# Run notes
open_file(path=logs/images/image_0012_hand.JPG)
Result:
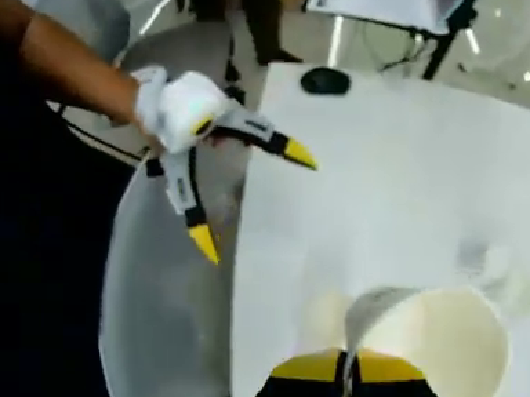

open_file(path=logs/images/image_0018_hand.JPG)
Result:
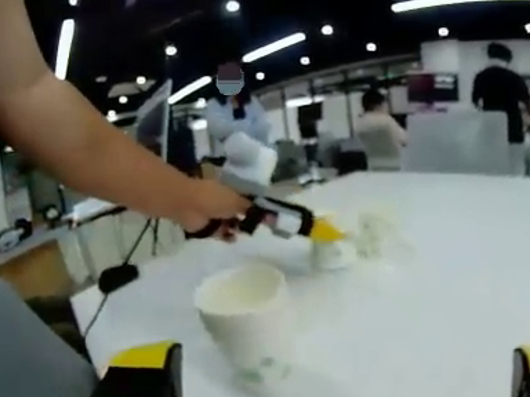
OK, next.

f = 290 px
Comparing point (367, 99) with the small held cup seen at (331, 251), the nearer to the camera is the small held cup seen at (331, 251).
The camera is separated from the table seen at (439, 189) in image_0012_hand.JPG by 45.0 cm.
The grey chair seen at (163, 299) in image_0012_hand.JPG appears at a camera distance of 40.0 cm.
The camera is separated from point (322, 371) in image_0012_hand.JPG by 8.9 cm.
